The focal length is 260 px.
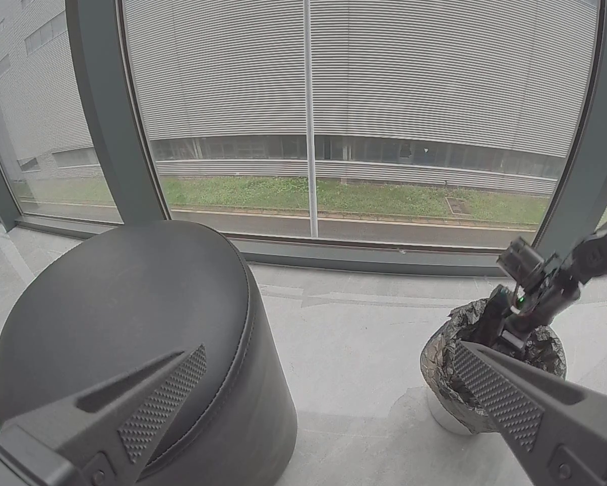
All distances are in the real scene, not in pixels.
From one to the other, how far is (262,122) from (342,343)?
653mm

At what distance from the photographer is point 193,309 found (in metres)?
0.225

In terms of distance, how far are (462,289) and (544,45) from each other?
0.772m

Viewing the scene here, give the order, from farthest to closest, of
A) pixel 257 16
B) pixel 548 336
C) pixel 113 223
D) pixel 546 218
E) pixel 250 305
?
1. pixel 113 223
2. pixel 546 218
3. pixel 257 16
4. pixel 548 336
5. pixel 250 305

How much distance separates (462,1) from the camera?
39.7cm

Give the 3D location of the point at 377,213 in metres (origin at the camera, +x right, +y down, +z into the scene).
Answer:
(0.238, -0.095, 0.814)

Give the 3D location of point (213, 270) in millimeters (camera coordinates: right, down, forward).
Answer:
(-93, 29, 264)

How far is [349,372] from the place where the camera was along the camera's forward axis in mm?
601

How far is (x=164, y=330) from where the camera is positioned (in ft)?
0.681

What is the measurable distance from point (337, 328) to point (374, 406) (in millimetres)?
230

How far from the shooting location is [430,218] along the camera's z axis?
0.786m

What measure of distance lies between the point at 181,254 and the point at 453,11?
2.518 feet

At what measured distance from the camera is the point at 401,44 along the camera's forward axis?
50.4 cm

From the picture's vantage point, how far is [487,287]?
744mm

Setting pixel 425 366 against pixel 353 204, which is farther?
pixel 353 204

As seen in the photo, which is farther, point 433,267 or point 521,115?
point 433,267

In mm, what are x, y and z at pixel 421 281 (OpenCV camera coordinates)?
(386, 131, 804)

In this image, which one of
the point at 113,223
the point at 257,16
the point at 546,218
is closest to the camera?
the point at 257,16

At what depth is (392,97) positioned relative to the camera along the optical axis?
0.592 metres

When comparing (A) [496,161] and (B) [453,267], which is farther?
(B) [453,267]

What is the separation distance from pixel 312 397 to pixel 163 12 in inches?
43.31

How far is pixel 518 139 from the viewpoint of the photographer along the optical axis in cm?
56.7

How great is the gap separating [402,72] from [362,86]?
10.9 centimetres
